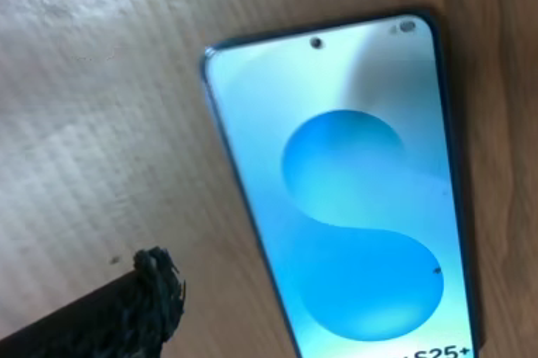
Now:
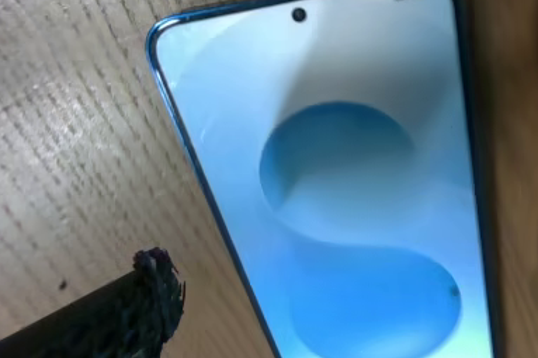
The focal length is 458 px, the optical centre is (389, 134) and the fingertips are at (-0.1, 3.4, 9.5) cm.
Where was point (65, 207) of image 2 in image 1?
[121, 193]
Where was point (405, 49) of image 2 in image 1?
[396, 70]
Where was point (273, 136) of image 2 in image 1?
[293, 137]
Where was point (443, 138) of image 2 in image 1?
[425, 139]
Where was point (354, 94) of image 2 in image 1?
[357, 104]
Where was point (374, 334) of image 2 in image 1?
[370, 308]
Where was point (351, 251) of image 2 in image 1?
[352, 234]
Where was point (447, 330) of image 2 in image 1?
[431, 306]
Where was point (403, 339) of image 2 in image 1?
[395, 313]
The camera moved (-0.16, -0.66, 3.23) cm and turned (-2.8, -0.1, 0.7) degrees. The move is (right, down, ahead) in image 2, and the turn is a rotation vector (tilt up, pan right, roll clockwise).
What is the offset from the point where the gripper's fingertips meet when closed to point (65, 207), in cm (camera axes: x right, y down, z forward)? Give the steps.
In image 1: (121, 193)
Lens distortion: small
Corrected for the turn = (121, 193) rotated by (2.8, 0.1, -0.7) degrees = (124, 174)
Shift in x = 124 - 65 = 59 px
Pixels from centre = 124 - 389 = -265 px
Depth = (focal length × move right - pixels from centre × move ahead) / shift = (458 × (-0.16) - (-265) × 3.23) / 59 = (-73.28 - (-855.95)) / 59 = 782.67 / 59 = 13.3 cm
Right of the camera = (x - centre x) × depth / focal length = (65 - 389) × 13.3 / 458 = -9.4 cm
Down from the camera = (y - centre y) × depth / focal length = (207 - 134) × 13.3 / 458 = 2.1 cm
From the fingertips = (right, down, depth) - fingertips = (-9.4, 2.1, 13.3) - (-0.1, 3.4, 9.5) = (-9.3, -1.3, 3.8) cm
Between the fingers? no
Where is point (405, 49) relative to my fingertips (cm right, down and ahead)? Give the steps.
In image 1: (396, 70)
Lens distortion: small
Corrected for the turn = (396, 70) rotated by (2.8, 0.1, -0.7) degrees = (396, 47)
Shift in x = 396 - 405 = -9 px, too small to triangulate
Depth by eye ≈ 11.4 cm
Right of the camera = (x - centre x) × depth / focal length = (405 - 389) × 11.4 / 458 = 0.4 cm
Down from the camera = (y - centre y) × depth / focal length = (49 - 134) × 11.4 / 458 = -2.1 cm
From the fingertips = (right, down, depth) - fingertips = (0.4, -2.1, 11.4) - (-0.1, 3.4, 9.5) = (0.5, -5.5, 1.9) cm
Between the fingers? no
